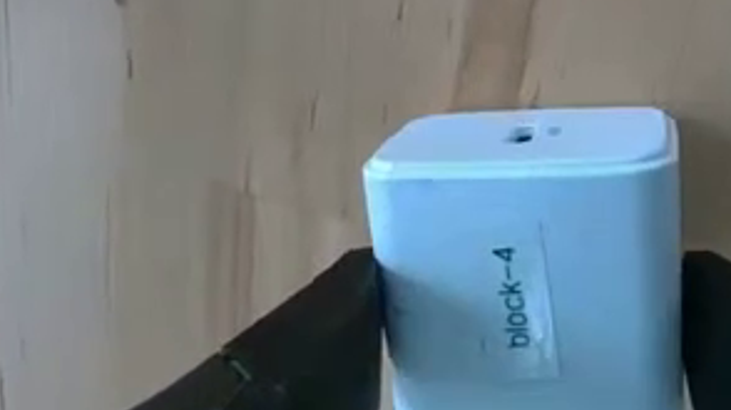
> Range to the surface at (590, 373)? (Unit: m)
0.09
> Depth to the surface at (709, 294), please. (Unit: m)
0.09
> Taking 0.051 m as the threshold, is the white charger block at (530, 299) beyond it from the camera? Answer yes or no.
Yes
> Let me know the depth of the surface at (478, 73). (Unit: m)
0.12
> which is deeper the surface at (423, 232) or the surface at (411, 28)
surface at (411, 28)
